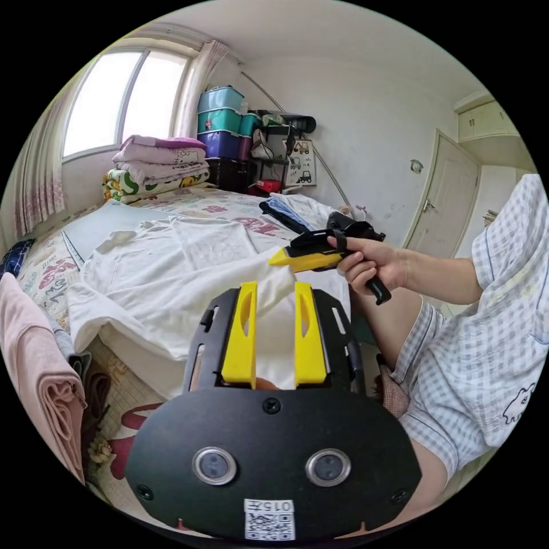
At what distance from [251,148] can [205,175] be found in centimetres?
95.5

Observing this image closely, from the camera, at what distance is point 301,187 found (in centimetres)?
223.9

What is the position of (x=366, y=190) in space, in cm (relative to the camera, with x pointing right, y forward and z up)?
(137.8, 199.1, 136.9)

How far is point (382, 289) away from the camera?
212mm

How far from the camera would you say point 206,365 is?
0.064 metres

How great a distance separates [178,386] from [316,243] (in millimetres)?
294

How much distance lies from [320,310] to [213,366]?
0.066m

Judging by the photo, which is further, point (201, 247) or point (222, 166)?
point (222, 166)

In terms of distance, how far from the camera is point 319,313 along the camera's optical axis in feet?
0.300

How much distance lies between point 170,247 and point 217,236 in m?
0.163

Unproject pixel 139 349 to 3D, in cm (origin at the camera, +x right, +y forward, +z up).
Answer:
(-23.3, 20.1, -11.7)

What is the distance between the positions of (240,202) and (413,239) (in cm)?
270.2

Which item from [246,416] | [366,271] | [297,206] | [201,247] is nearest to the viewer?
[246,416]

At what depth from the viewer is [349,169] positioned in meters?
1.930

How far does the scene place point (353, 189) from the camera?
2.061 m

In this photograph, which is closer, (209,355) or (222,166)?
(209,355)

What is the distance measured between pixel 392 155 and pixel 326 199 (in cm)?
131.0

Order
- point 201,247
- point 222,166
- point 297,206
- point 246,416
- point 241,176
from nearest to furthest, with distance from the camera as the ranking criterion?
point 246,416
point 201,247
point 297,206
point 222,166
point 241,176

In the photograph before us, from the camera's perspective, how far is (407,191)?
68.10 inches

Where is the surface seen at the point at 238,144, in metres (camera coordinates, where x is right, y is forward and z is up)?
(-0.514, 1.732, 1.894)

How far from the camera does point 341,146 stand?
178.7 cm

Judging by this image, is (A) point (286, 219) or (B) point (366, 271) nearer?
(B) point (366, 271)

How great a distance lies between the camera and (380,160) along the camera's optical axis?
1677mm
